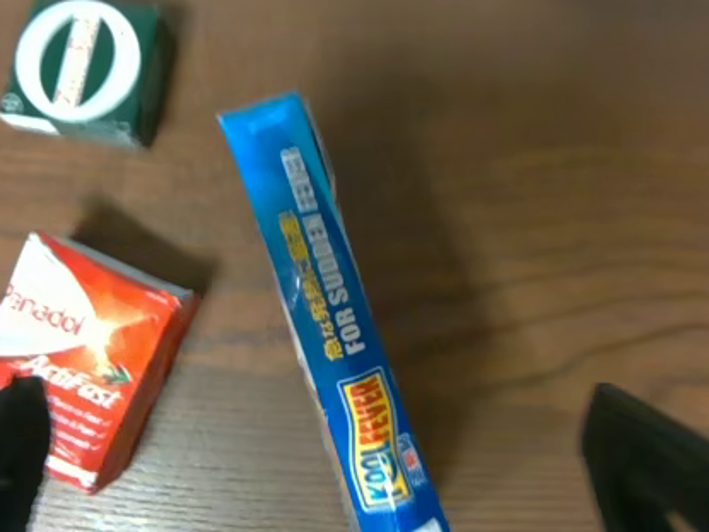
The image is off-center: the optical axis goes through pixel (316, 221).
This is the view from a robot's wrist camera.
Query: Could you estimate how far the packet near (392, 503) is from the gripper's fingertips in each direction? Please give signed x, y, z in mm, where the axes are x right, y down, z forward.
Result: [21, 43, 57]
